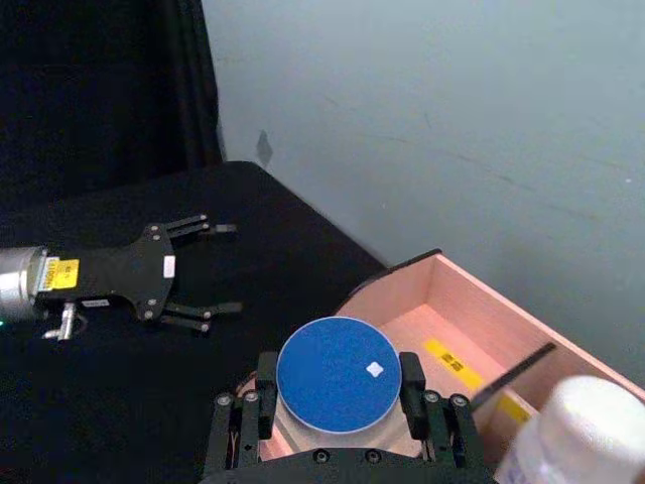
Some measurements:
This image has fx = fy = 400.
Straight-line distance, the surface at x=170, y=126 to the surface at x=611, y=281: thirty-three inches.
Relative to the camera, the surface at x=170, y=126 sits at a depth of thirty-four inches.
Looking at the surface at x=611, y=281 and the surface at x=79, y=19, what sits nearer the lens is the surface at x=611, y=281.
